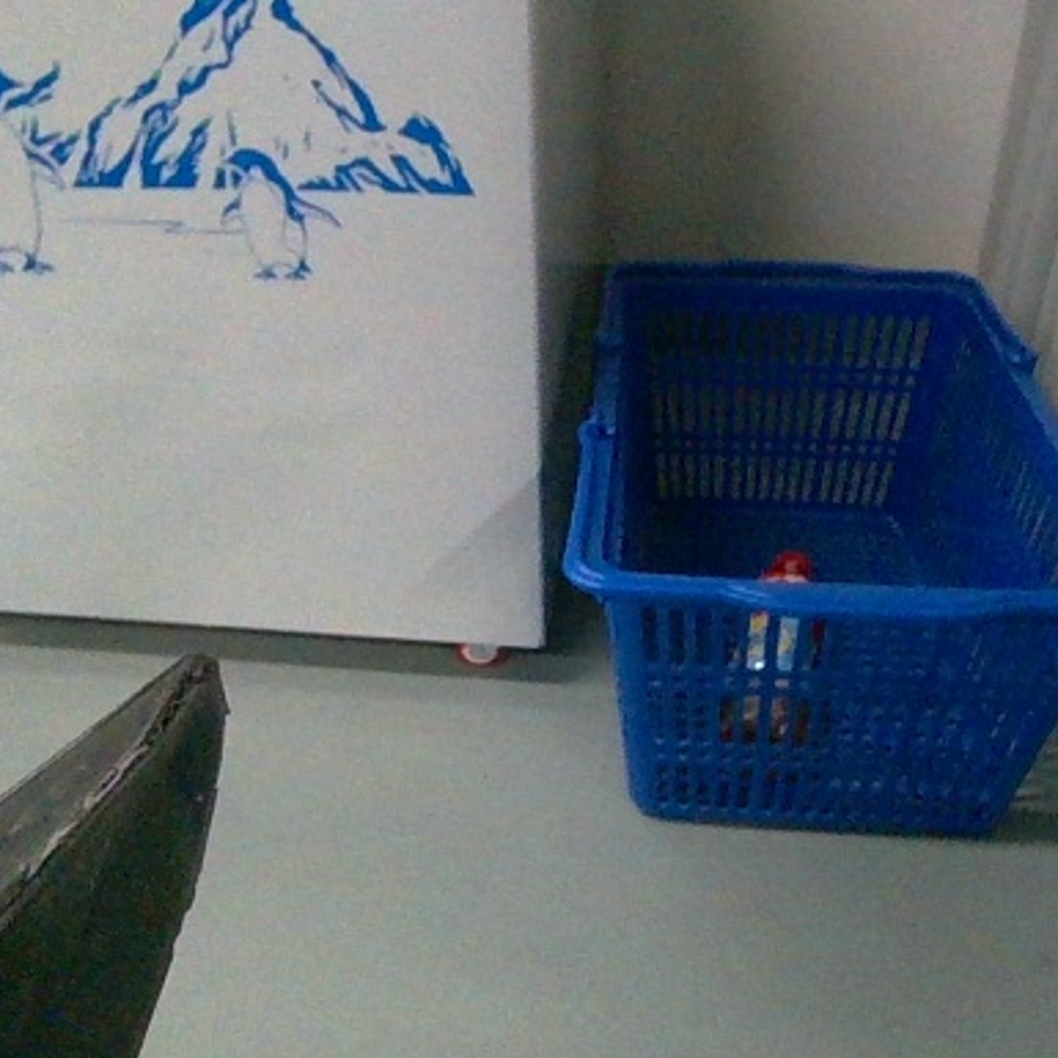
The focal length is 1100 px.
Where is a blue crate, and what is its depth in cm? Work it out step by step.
Position in the image: (842, 413)
Edge pixels: (853, 827), (886, 273)
Apparent size = sqrt((886 - 853)**2 + (827 - 273)**2) = 555 px
True size ~ 44.9 cm
Distance = focal length * true size / apparent size = 1100 * 44.9 / 555 = 89.0 cm
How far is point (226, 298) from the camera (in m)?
0.697
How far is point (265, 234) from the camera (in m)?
0.672
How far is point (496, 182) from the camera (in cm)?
64.8
